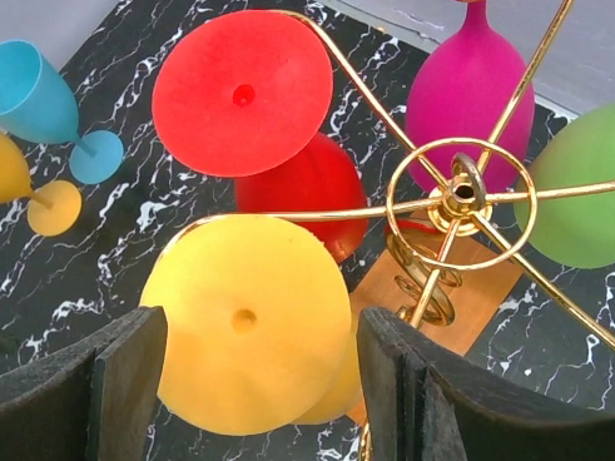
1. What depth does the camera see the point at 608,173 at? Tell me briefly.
Roughly 0.251 m.
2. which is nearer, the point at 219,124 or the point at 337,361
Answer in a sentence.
It's the point at 337,361.
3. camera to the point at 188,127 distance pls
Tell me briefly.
Around 0.198 m.
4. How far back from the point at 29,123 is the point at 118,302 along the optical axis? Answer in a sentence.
The gap is 0.077 m.
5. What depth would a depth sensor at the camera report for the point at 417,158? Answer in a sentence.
I'd say 0.205 m.
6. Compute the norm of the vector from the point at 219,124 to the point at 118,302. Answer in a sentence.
I get 0.414 m.
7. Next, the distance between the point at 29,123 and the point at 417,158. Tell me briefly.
Roughly 0.421 m in a straight line.
